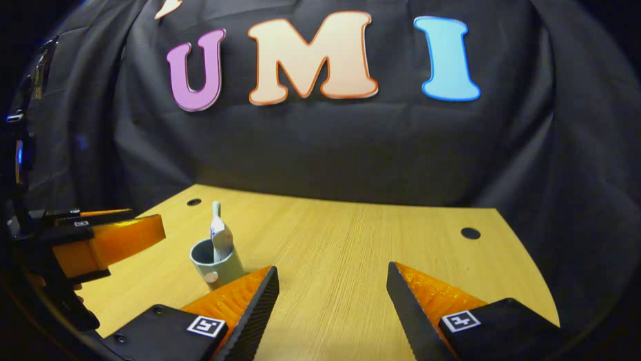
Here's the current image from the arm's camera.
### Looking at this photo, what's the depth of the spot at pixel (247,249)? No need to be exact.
approx. 49cm

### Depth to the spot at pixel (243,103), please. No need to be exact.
approx. 62cm

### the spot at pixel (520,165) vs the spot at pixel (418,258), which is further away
the spot at pixel (520,165)

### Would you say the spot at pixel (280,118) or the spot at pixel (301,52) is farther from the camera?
the spot at pixel (280,118)

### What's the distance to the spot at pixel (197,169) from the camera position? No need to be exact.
approx. 70cm

